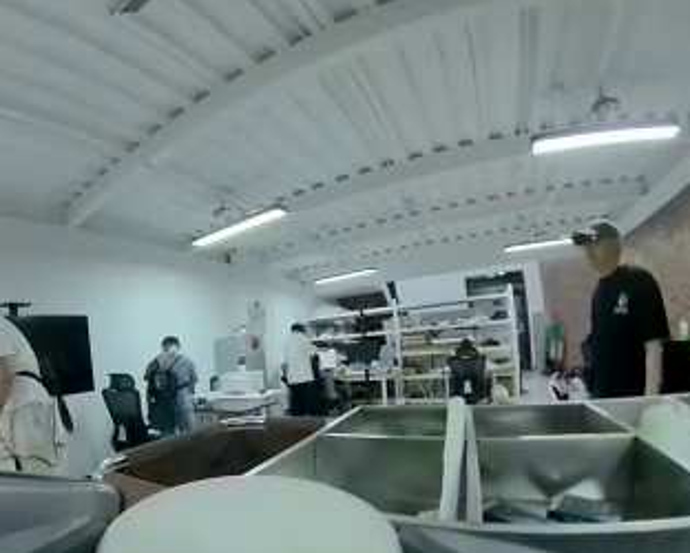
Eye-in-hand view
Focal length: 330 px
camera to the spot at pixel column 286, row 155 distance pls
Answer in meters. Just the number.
2.913

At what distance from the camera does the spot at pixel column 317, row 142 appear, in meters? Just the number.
2.808

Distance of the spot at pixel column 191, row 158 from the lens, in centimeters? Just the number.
260.6

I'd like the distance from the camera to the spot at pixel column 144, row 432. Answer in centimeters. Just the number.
245.1

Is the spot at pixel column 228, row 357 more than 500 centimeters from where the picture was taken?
nope

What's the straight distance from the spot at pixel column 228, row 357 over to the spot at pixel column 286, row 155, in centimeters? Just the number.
241.8

